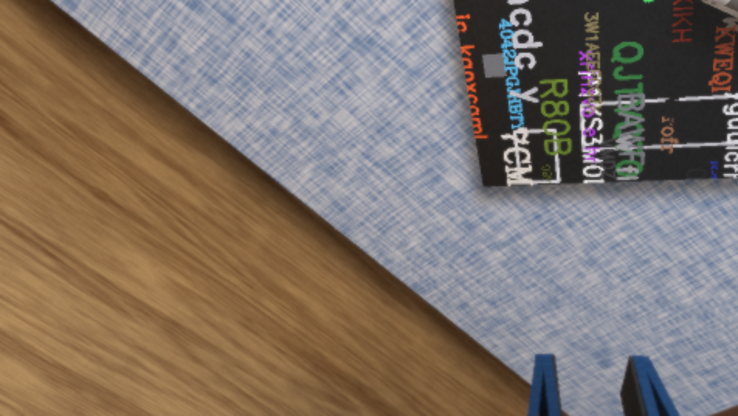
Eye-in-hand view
Is the book leftward or rightward of the gripper? Use a full sentence.
The side of the gripper that the book is on is the right.
How far to go forward till I'm level with the book? Use a full sentence.
In the gripper's forward direction, the gap from the tips to the book measures 15.8 cm.
left/right distance from the fingertips to the spot at pixel x=213, y=292
Use a full sentence.
Measured sideways from the fingers, the position of the spot at pixel x=213, y=292 is 15.7 cm to the left.
What is the current distance between the fingertips and the spot at pixel x=637, y=270? Reply in plain English.
Straight-line range from the fingertips to the spot at pixel x=637, y=270: 23.4 cm.
In the approach direction, what's the distance between the fingertips and the spot at pixel x=213, y=292? Use a full sentence.
The remaining forward travel before the fingers are even with the spot at pixel x=213, y=292 is 18.0 cm.
